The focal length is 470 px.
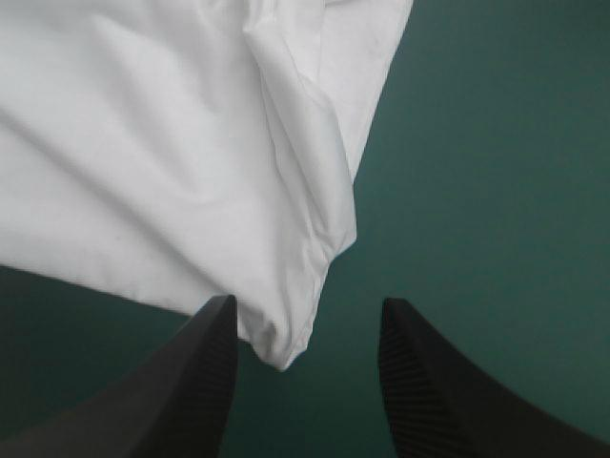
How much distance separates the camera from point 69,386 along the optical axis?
0.282 m

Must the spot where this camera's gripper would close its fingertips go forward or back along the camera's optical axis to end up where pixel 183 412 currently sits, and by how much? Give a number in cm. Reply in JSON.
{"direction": "back", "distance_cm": 4.7}

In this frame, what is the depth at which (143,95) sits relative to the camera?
0.278 m

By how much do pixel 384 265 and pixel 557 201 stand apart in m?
0.115

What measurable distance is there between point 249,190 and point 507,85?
0.171 meters

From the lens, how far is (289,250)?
0.909 feet

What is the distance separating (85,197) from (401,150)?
0.191 m

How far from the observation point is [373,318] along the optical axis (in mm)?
290

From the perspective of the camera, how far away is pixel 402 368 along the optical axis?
9.9 centimetres

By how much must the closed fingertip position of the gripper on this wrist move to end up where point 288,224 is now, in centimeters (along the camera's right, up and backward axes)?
(-1.1, 2.1, -15.8)

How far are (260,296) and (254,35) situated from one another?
5.99 inches

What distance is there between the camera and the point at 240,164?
0.927ft

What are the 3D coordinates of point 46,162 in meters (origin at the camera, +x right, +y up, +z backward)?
(-0.150, 0.026, -0.276)

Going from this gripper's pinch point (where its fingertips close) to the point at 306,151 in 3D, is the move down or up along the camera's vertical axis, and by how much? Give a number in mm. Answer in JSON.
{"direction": "up", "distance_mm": 65}

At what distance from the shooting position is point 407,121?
0.951 feet

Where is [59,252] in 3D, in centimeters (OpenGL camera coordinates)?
(-14.3, -2.7, -27.8)

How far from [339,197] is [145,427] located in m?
0.224

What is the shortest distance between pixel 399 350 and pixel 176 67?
0.759 feet

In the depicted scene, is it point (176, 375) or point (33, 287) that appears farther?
point (33, 287)

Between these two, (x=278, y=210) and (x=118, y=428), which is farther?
(x=278, y=210)

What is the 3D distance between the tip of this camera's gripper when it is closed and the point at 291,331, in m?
0.149

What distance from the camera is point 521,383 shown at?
0.969 feet

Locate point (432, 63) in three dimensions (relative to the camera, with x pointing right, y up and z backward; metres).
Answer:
(0.079, 0.088, -0.291)

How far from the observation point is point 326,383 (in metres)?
0.289

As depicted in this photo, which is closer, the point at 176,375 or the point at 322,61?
the point at 176,375
